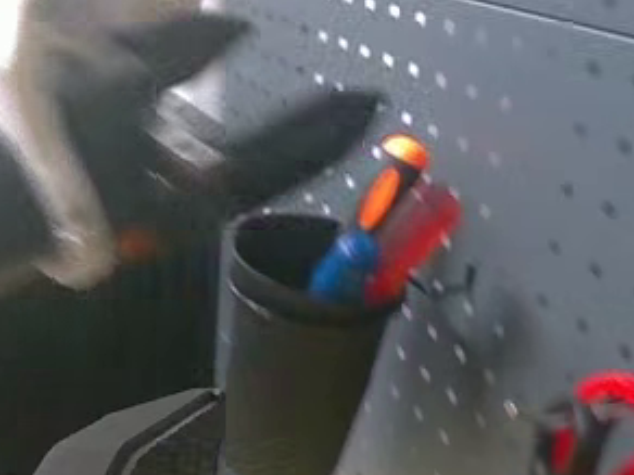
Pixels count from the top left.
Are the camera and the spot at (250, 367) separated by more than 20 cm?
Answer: yes
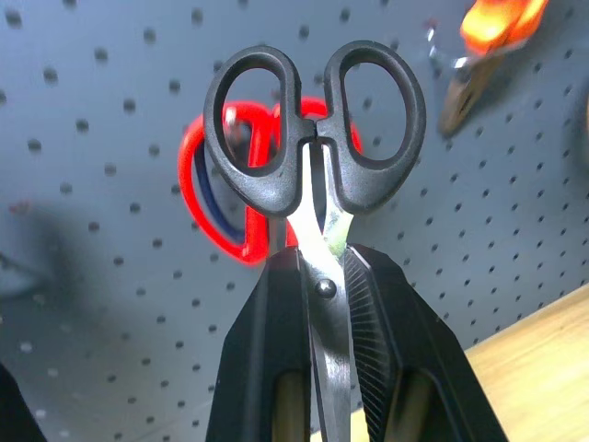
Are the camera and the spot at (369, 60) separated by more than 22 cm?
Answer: no
